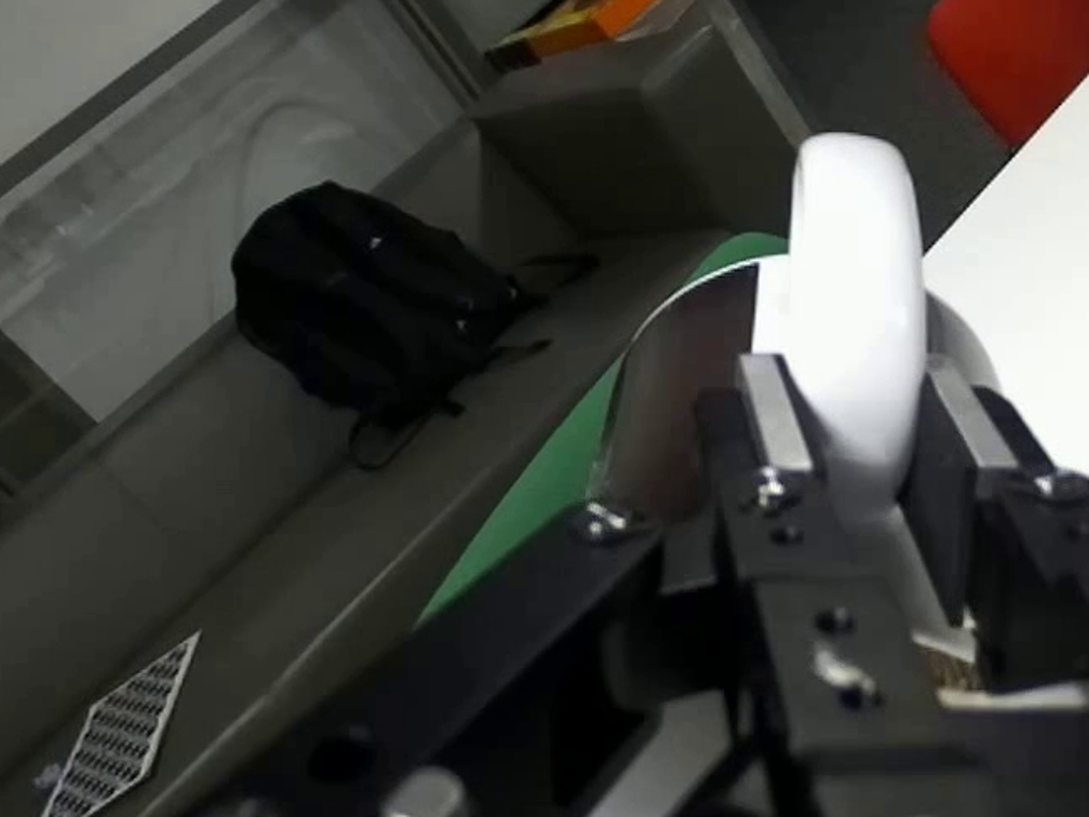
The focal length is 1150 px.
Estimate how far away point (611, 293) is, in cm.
176.4
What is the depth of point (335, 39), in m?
2.601
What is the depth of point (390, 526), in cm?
155.8
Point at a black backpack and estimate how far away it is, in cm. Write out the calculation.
Location: (372, 303)
Opposite edges: (295, 374), (453, 234)
Size in the image = √((453 − 295)² + (374 − 234)²) = 211 px
Real size ≈ 35.0 cm
Distance = focal length × real size / size in the image = 1150 × 35.0 / 211 = 190.8 cm
